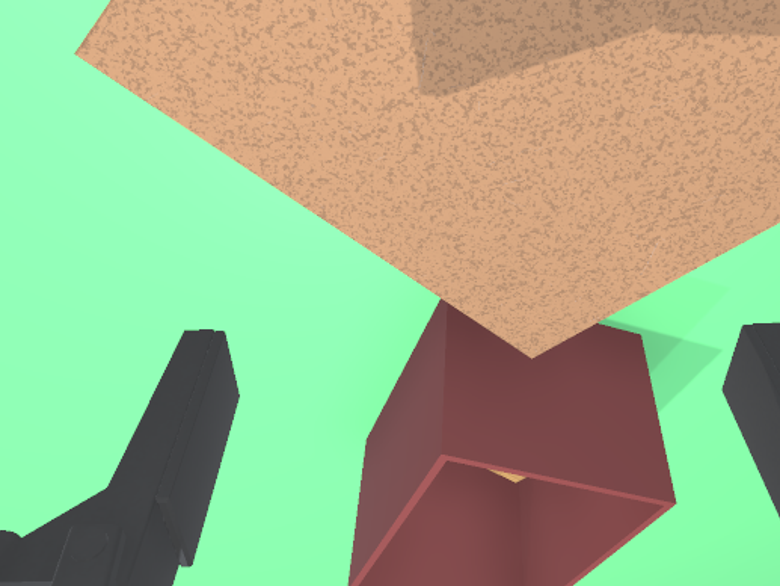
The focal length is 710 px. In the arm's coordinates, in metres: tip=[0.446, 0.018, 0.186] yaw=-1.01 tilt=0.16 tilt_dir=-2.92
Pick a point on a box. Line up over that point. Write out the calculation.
Box: pixel (521, 49)
Spot straight below the gripper: (481, 89)
Error right in the picture ≈ 0.011 m
Error up in the picture ≈ 0.013 m
Picture right, in the arm's axes = (cos(yaw), sin(yaw)) = (cos(-1.01), sin(-1.01)) = (0.532, -0.847)
Picture up, in the arm's axes = (-sin(yaw), cos(yaw)) = (0.847, 0.532)
Move = error right × picture right + error up × picture up = 0.011 × (0.532, -0.847) + 0.013 × (0.847, 0.532) = (0.017, -0.002) m
Goal = tip + move = (0.446, 0.018) + (0.017, -0.002) = (0.463, 0.016) m
Distance to move = √(0.017² + (-0.002)²) = 0.017 m
Lined up before moving (within 0.02 m)? 0.017 < 0.02, so yes
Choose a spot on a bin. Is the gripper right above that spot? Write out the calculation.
Bin: pixel (512, 428)
Spot straight below the gripper: (481, 89)
Error right in the picture ≈ 0.019 m
Error up in the picture ≈ -0.149 m
Picture right, in the arm's axes = (cos(yaw), sin(yaw)) = (cos(-1.01), sin(-1.01)) = (0.532, -0.847)
Picture up, in the arm's axes = (-sin(yaw), cos(yaw)) = (0.847, 0.532)
Move = error right × picture right + error up × picture up = 0.019 × (0.532, -0.847) + (-0.149) × (0.847, 0.532) = (-0.116, -0.095) m
Goal = tip + move = (0.446, 0.018) + (-0.116, -0.095) = (0.330, -0.077) m
Distance to move = √((-0.116)² + (-0.095)²) = 0.150 m
Lined up (within 0.02 m)? 0.150 ≥ 0.02, so no
